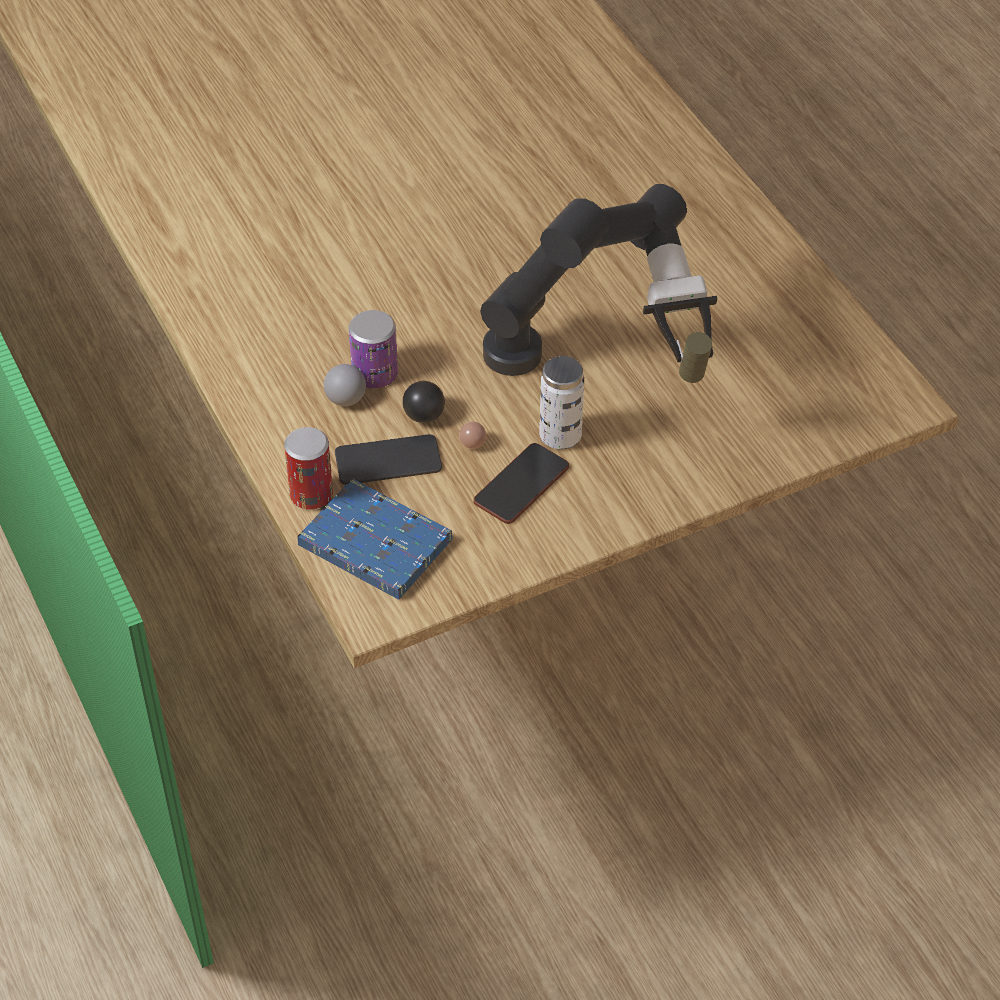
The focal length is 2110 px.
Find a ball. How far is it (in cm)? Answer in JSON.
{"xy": [423, 401], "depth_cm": 326.7}
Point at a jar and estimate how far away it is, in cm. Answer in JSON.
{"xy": [561, 402], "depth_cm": 319.3}
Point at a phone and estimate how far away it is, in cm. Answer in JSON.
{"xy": [521, 483], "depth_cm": 322.5}
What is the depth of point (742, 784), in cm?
365.7
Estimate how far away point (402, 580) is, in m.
3.084
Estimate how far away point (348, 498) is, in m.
3.185
